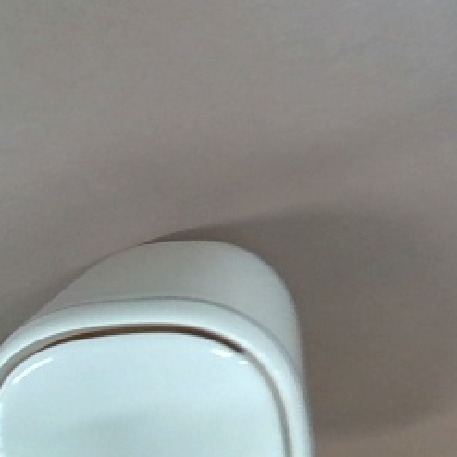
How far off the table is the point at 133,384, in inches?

5.5 in

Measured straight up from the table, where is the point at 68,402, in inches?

5.4 in

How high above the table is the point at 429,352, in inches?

0.0 in

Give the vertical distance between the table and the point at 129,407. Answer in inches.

5.5 in

